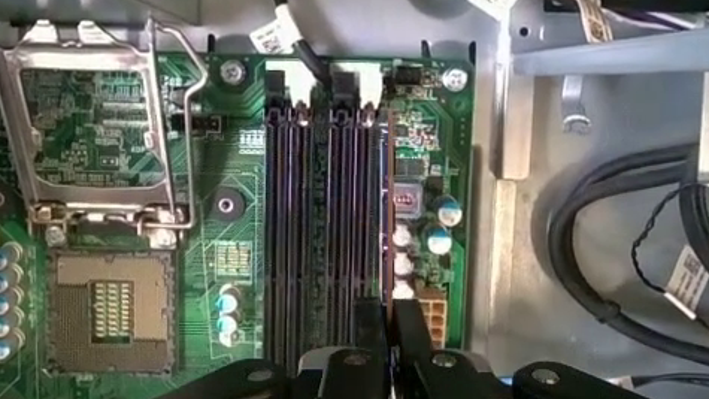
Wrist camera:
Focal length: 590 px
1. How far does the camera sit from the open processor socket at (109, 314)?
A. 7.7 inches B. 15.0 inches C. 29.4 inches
A
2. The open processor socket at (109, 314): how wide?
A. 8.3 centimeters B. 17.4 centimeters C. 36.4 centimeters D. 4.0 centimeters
D
